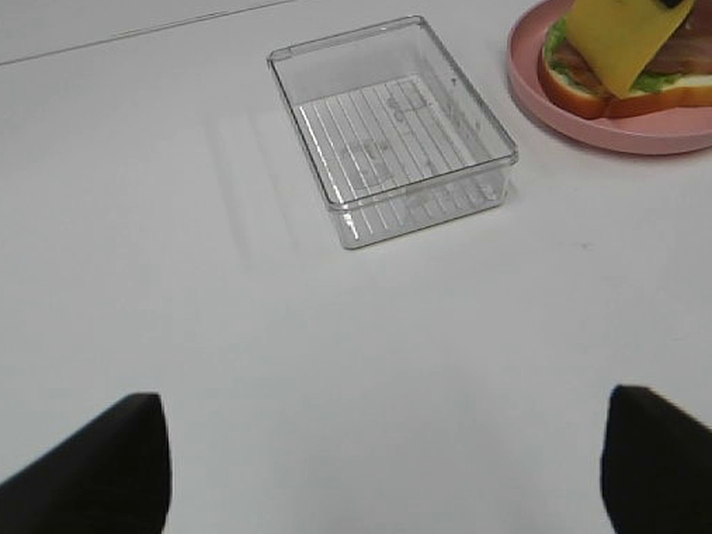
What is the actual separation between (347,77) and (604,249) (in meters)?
0.261

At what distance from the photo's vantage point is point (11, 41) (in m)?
0.684

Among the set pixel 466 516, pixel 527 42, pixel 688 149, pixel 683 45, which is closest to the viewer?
pixel 466 516

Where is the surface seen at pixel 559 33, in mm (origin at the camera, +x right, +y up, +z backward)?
(168, 193, -567)

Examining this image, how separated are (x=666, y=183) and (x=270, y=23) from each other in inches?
15.56

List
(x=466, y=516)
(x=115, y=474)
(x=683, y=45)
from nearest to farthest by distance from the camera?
(x=115, y=474), (x=466, y=516), (x=683, y=45)

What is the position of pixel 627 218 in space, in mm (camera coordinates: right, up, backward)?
(187, 33, -471)

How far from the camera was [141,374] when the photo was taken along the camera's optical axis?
1.398 feet

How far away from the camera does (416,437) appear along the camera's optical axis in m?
0.382

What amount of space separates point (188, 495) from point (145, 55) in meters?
0.433

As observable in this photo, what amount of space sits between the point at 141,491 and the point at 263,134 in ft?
1.568

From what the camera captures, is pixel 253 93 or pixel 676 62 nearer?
pixel 676 62

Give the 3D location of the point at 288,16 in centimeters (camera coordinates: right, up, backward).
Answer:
(-6.5, 24.4, -67.6)

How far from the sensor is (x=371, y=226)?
0.467m

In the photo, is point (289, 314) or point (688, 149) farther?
point (688, 149)

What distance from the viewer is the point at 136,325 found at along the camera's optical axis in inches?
17.71

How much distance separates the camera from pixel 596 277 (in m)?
0.441

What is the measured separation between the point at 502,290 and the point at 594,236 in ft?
0.261

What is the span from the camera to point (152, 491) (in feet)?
0.374

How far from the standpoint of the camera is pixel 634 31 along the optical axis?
0.493 m

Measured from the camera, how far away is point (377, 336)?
428mm

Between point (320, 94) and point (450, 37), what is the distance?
5.49 inches

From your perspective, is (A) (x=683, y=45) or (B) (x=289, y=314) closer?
(B) (x=289, y=314)
